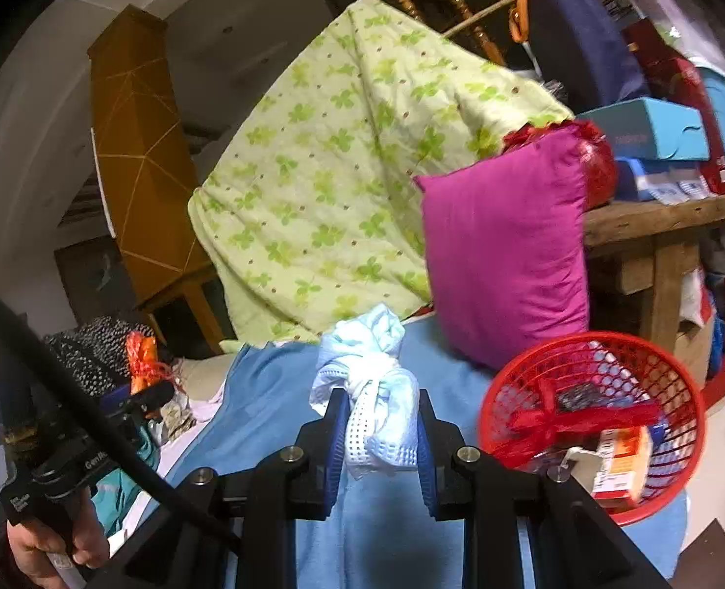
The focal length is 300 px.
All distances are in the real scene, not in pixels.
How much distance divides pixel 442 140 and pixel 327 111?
0.62 meters

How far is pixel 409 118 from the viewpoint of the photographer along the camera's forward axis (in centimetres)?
73.3

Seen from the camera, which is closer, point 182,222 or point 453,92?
point 453,92

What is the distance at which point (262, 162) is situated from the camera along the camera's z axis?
1154 mm

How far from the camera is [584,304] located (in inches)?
12.44

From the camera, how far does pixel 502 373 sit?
0.956 feet

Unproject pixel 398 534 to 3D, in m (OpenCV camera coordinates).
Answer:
(0.041, 0.287, 0.275)

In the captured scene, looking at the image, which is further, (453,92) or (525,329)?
(453,92)

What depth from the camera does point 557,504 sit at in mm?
49

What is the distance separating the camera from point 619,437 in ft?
0.57

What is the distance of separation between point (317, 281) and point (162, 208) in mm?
786

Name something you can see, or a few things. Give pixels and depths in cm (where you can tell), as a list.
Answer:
- cluttered wooden table (665, 211)
- red mesh basket (685, 388)
- knotted pale blue cloth wad (371, 388): 11.3 cm

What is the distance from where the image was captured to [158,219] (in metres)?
1.06

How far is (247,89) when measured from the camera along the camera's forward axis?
2832 millimetres

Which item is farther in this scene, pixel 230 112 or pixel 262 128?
pixel 230 112

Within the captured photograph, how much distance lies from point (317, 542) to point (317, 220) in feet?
3.52

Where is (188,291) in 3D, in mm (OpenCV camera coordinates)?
(-741, -24, 1132)

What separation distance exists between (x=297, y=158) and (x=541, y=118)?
92.9 cm
